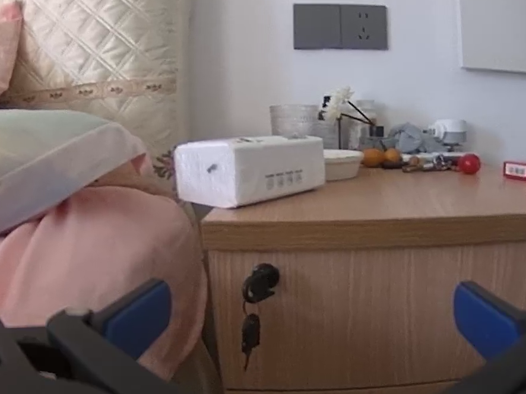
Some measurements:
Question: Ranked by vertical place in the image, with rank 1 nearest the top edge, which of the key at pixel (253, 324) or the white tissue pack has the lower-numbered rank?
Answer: The white tissue pack.

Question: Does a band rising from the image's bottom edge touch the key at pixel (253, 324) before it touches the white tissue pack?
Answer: Yes.

